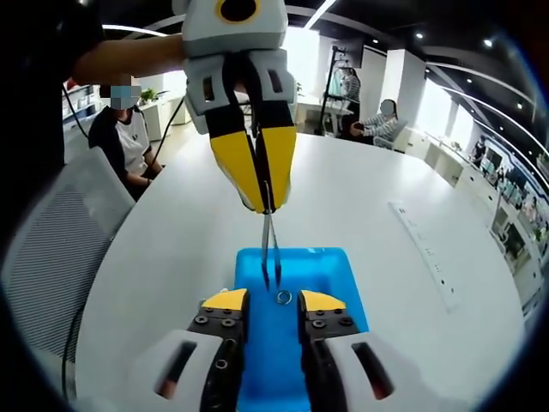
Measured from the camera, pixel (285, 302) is 19.1cm away.
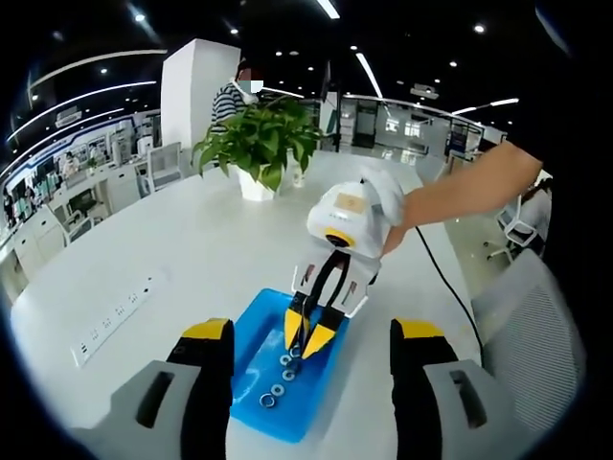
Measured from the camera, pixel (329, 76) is 136.1cm away.
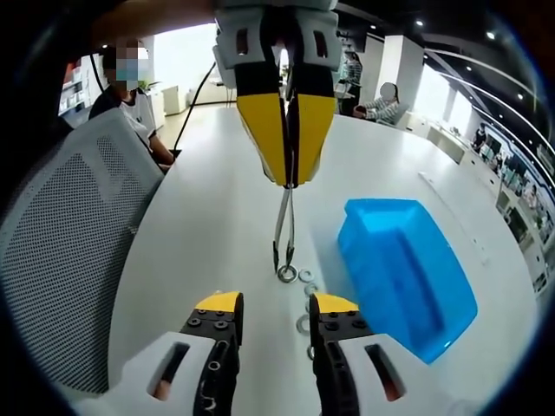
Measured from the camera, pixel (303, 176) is 8.9cm away.
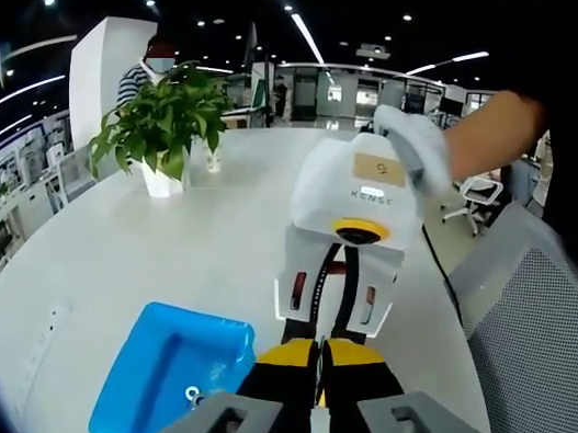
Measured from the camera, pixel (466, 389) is 13.2cm away.
